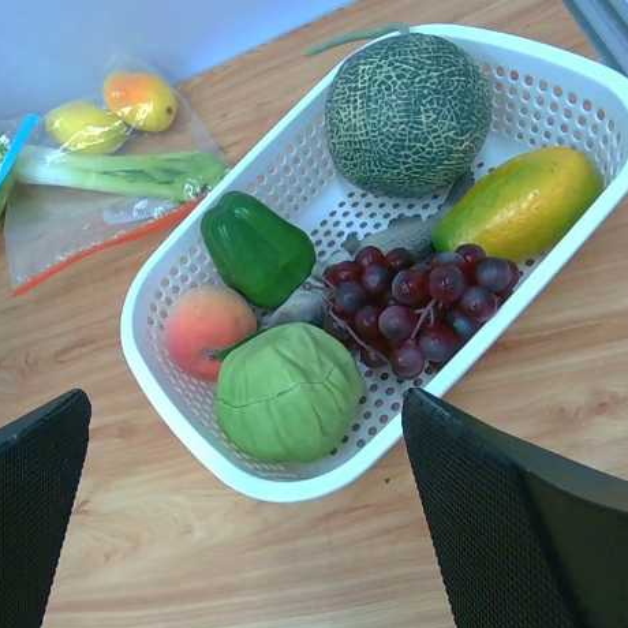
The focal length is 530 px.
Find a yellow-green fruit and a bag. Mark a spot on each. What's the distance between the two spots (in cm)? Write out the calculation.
Yellow-green fruit: pixel (82, 126), depth: about 62.0 cm
Bag: pixel (118, 163), depth: about 59.9 cm
Offset in the image plane: about 7.0 cm
Depth offset = 62.0 - 59.9 = 2.1 cm
Total distance = sqrt(offset in the image plane^2 + depth offset^2) = sqrt(7.0^2 + 2.1^2) = 7.3 cm
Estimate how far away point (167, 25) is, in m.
0.621
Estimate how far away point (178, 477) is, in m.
0.430
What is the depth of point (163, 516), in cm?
42.0
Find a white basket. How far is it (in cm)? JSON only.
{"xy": [554, 96], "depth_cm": 35.9}
